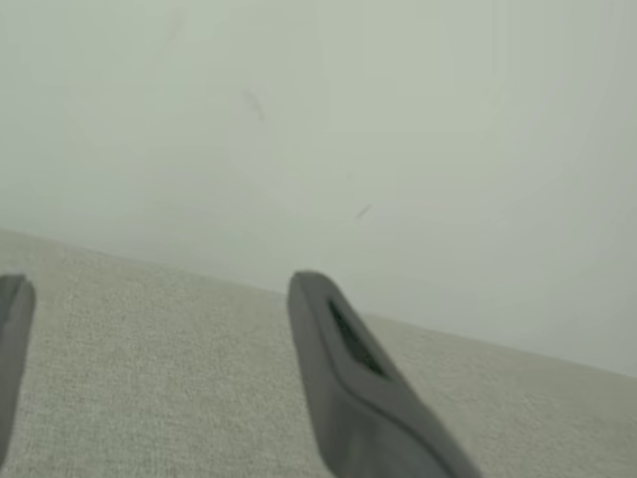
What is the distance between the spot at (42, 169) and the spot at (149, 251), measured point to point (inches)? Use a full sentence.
The straight-line distance between the spot at (42, 169) and the spot at (149, 251) is 6.1 inches.
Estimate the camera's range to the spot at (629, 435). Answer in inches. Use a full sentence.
The spot at (629, 435) lies at roughly 18.6 inches from the camera.
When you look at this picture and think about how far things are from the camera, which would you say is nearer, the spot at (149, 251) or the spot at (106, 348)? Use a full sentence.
Comparing how far the spot at (149, 251) and the spot at (106, 348) are from the camera, the nearer is the spot at (106, 348).
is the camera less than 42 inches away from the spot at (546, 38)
yes
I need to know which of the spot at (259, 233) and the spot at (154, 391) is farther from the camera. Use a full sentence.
Depth comparison of the spot at (259, 233) and the spot at (154, 391): the farther is the spot at (259, 233).
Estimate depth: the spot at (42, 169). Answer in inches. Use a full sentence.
The estimated depth of the spot at (42, 169) from the camera is 25.5 inches.
